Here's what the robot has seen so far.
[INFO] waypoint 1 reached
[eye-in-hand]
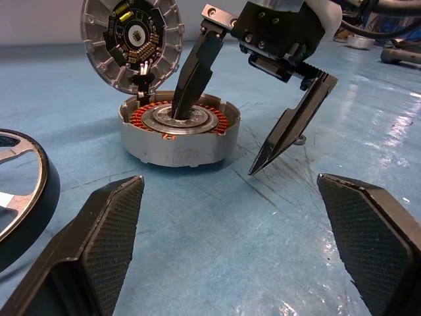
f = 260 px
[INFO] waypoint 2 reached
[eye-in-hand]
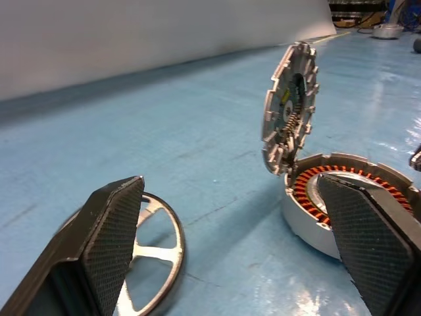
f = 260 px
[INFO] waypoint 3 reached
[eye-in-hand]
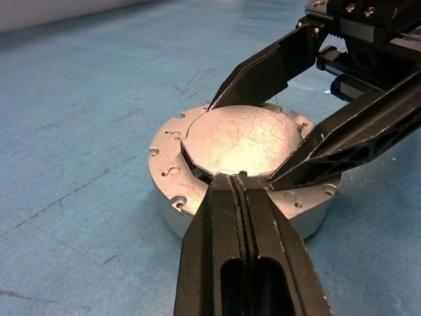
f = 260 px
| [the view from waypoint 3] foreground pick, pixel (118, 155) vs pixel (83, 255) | Pixel (83, 255). |
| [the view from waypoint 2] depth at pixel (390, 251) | 0.065m. |
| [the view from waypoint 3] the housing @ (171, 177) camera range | 0.121m. |
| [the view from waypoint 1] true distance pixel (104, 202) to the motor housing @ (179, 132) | 0.113m. |
